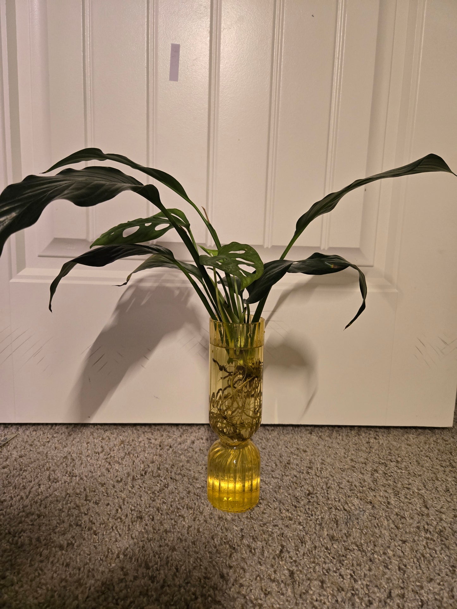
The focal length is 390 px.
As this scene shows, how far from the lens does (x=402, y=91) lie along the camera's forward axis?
85 centimetres

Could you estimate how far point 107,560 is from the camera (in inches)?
20.4

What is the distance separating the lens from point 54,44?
0.80m

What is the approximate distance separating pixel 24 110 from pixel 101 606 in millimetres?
889

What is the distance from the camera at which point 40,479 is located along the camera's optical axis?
694mm

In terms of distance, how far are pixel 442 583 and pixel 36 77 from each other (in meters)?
1.11

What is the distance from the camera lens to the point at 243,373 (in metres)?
0.59

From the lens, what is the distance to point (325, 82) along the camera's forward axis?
0.84 metres

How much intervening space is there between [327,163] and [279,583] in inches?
30.5

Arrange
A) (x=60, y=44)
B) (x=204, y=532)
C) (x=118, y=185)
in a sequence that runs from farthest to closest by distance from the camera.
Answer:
(x=60, y=44), (x=204, y=532), (x=118, y=185)

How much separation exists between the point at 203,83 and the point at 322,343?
0.63 meters

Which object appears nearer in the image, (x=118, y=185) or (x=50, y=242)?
(x=118, y=185)

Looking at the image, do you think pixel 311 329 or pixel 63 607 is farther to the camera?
pixel 311 329

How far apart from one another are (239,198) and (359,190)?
0.27m

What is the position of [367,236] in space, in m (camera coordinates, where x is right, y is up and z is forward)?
(0.32, 0.16, 0.90)

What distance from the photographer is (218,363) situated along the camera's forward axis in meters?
0.61

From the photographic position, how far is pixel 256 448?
0.69 meters

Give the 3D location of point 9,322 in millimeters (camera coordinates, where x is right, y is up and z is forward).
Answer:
(-491, -40, 876)

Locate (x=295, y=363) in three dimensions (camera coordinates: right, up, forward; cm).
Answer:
(16, -14, 92)

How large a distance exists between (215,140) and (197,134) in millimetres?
41

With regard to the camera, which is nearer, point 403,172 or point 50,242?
point 403,172

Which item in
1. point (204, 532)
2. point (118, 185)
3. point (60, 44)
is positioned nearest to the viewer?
point (118, 185)

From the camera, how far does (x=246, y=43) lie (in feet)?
2.68
